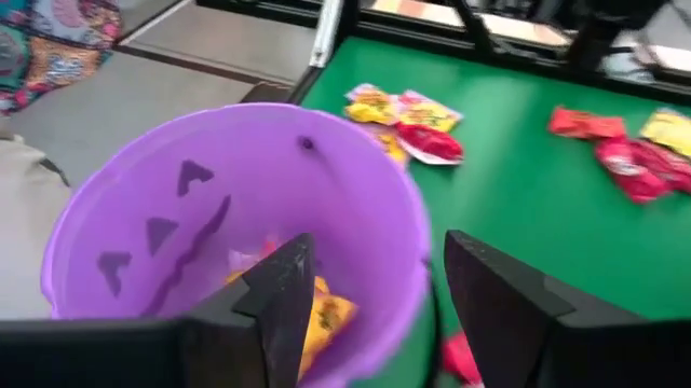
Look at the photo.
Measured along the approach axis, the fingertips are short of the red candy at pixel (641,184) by 24.8 centimeters.
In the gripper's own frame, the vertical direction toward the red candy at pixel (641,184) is down.
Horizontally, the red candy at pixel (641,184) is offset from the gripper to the right.
